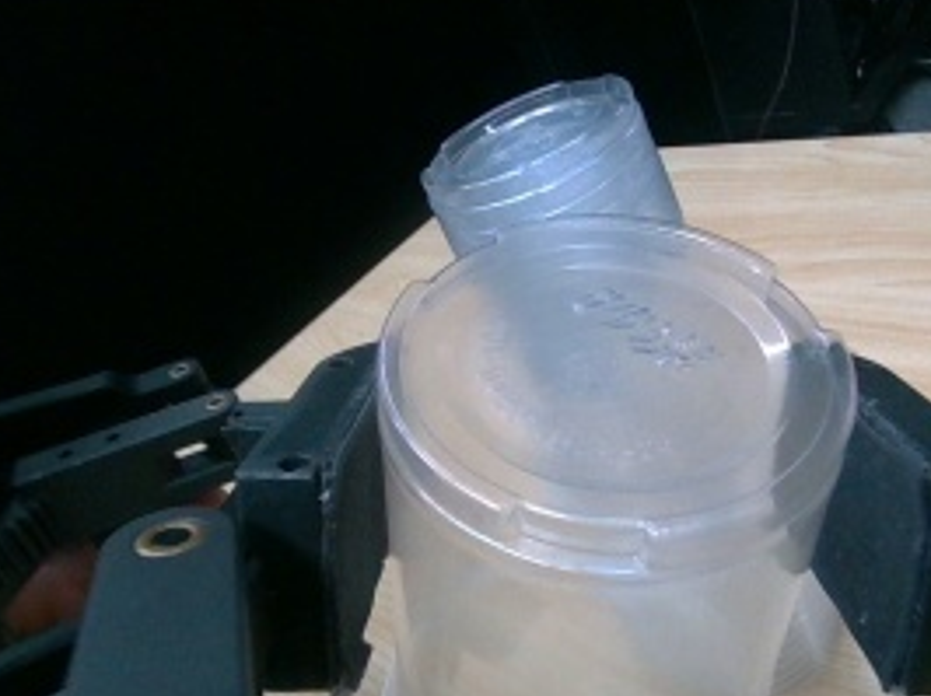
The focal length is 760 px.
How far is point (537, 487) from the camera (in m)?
0.07
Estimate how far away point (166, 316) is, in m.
0.96
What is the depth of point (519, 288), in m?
0.09
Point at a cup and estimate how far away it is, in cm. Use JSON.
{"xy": [617, 379], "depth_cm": 8.3}
